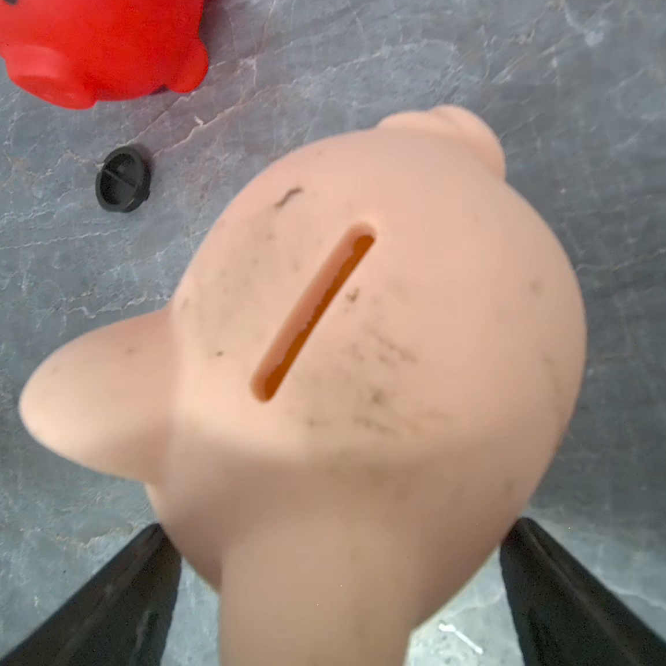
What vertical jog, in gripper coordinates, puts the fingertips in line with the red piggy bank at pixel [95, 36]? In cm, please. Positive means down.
-11.3
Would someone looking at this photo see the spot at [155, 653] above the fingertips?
no
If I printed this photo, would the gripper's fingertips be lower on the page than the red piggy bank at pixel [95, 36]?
yes
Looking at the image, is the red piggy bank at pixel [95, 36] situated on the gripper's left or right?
left
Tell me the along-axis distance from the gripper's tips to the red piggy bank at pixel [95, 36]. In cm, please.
12.8
